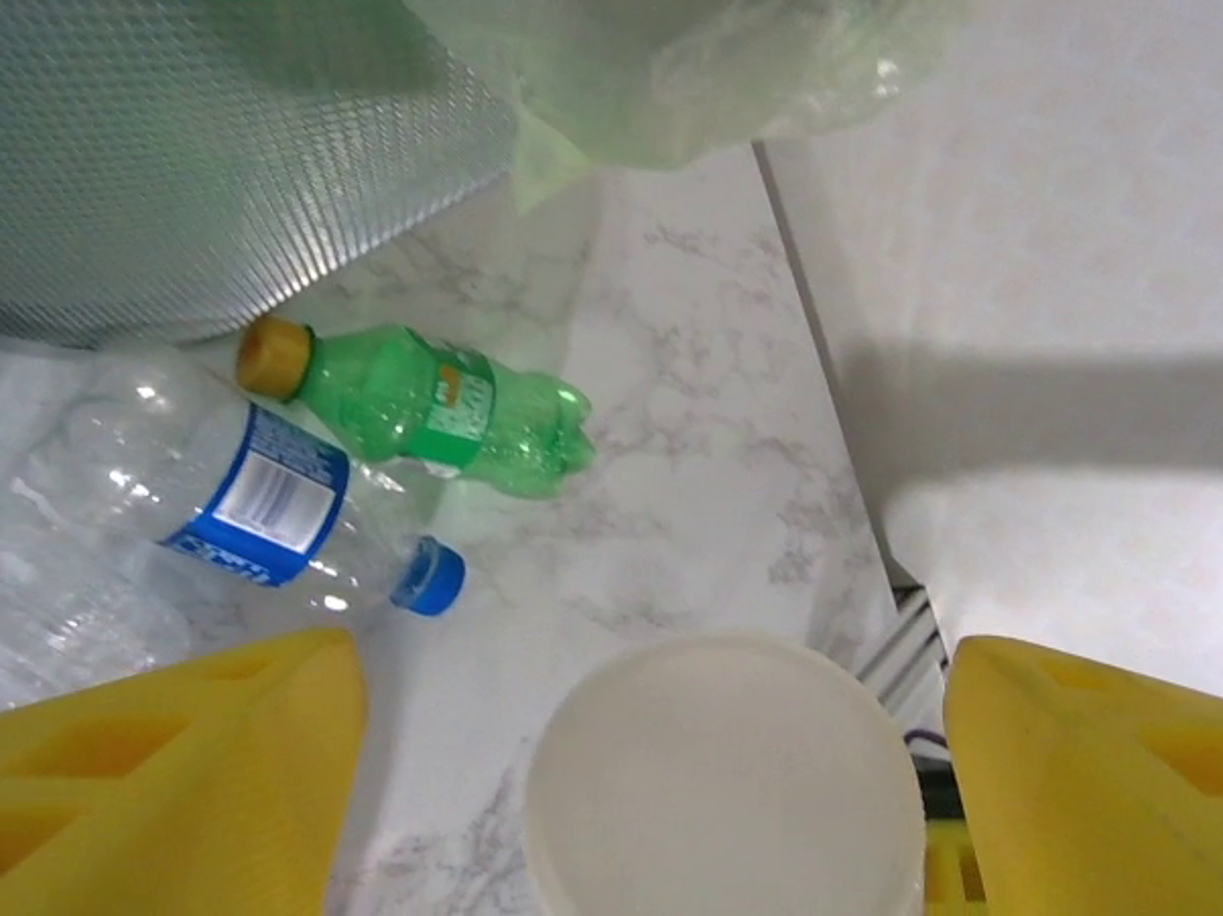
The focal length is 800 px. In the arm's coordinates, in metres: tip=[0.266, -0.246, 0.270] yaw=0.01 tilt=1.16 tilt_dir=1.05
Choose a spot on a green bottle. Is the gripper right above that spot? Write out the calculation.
Green bottle: at (395, 393)
Where the gripper would land: (56, 715)
Error right in the picture ≈ 0.072 m
Error up in the picture ≈ 0.124 m
Picture right, in the arm's axes = (cos(yaw), sin(yaw)) = (cos(0.01), sin(0.01)) = (1.000, 0.010)
Picture up, in the arm's axes = (-sin(yaw), cos(yaw)) = (-0.010, 1.000)
Move = error right × picture right + error up × picture up = 0.072 × (1.000, 0.010) + 0.124 × (-0.010, 1.000) = (0.071, 0.125) m
Goal = tip + move = (0.266, -0.246) + (0.071, 0.125) = (0.337, -0.121) m
Distance to move = √(0.071² + 0.125²) = 0.144 m
Lined up (within 0.02 m)? 0.144 ≥ 0.02, so no
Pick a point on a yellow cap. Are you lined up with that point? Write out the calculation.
Yellow cap: at (273, 358)
Where the gripper would land: (56, 715)
Error right in the picture ≈ 0.026 m
Error up in the picture ≈ 0.126 m
Picture right, in the arm's axes = (cos(yaw), sin(yaw)) = (cos(0.01), sin(0.01)) = (1.000, 0.010)
Picture up, in the arm's axes = (-sin(yaw), cos(yaw)) = (-0.010, 1.000)
Move = error right × picture right + error up × picture up = 0.026 × (1.000, 0.010) + 0.126 × (-0.010, 1.000) = (0.025, 0.126) m
Goal = tip + move = (0.266, -0.246) + (0.025, 0.126) = (0.291, -0.120) m
Distance to move = √(0.025² + 0.126²) = 0.128 m
Lined up (within 0.02 m)? 0.128 ≥ 0.02, so no
